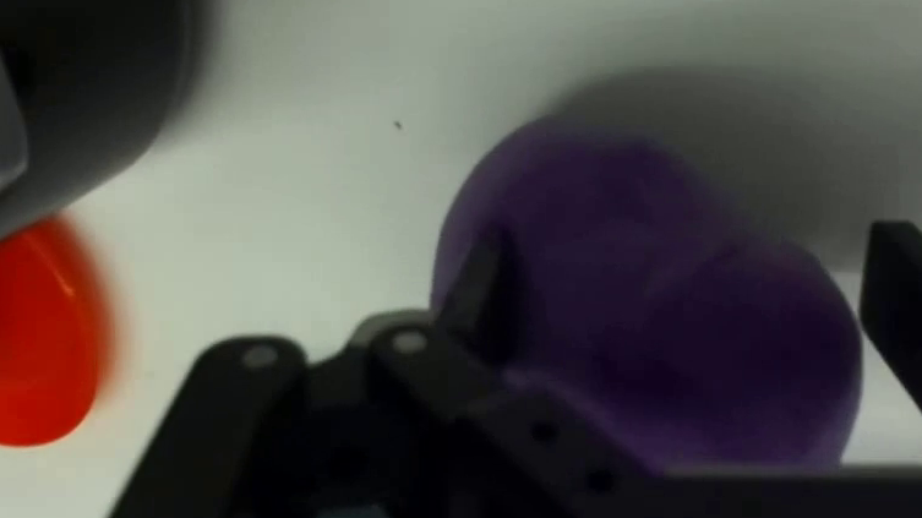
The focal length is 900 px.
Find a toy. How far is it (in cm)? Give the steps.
Pixel: (629, 288)
Edge pixels: (464, 184), (852, 431)
Size in the image = √((852 - 464)² + (431 - 184)²) = 460 px
True size ≈ 7.9 cm
Depth = focal length · true size / size in the image = 900 · 7.9 / 460 = 15.5 cm
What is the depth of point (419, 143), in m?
0.201
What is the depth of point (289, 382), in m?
0.108
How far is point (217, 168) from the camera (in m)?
0.221
